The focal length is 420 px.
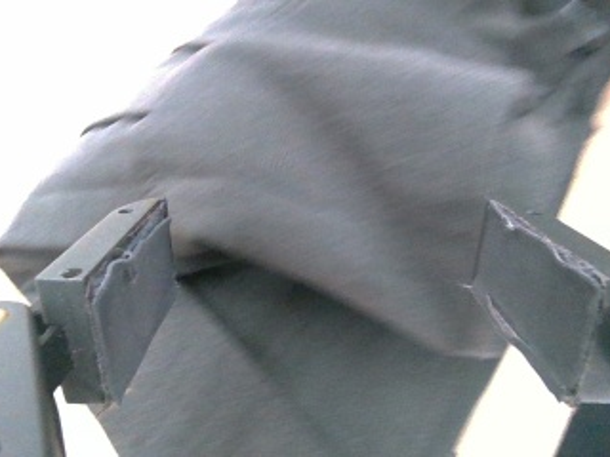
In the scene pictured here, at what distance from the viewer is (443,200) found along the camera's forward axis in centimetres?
18.2

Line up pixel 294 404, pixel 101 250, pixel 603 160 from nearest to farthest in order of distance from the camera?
pixel 101 250 → pixel 294 404 → pixel 603 160

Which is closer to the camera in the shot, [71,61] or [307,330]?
[307,330]

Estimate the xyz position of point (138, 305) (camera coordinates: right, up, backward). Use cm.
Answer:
(-3.7, -1.7, -9.1)

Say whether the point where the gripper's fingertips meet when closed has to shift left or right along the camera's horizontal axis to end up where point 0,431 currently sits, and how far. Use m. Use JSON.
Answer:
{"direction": "left", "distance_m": 0.044}

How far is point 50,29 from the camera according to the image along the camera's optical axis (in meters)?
0.264

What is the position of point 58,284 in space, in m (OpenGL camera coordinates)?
(-0.042, -0.010, -0.070)

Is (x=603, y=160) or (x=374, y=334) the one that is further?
(x=603, y=160)

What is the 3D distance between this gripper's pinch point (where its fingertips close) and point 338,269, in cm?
6.5

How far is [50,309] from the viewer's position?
0.071 m

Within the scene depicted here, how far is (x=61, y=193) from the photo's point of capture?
7.56 inches

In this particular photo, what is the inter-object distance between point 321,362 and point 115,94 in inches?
7.64

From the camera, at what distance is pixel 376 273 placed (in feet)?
0.581

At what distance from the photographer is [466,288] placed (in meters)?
0.184

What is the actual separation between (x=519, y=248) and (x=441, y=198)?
0.296 feet

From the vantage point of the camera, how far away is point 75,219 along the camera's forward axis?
0.611ft

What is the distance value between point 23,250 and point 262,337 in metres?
0.115

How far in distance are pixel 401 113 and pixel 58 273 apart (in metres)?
0.152

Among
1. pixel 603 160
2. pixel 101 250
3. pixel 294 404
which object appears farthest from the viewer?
pixel 603 160

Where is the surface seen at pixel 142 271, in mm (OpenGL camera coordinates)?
(-37, -10, -93)

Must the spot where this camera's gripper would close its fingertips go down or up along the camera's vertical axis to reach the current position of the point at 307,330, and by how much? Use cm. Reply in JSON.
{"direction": "down", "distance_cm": 4.4}

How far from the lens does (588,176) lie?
22.9cm

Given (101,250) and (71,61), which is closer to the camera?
(101,250)

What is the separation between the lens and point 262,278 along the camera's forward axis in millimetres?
194

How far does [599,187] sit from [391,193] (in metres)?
0.130

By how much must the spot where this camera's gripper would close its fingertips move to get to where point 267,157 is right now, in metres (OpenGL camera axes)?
(-0.025, 0.033, -0.070)
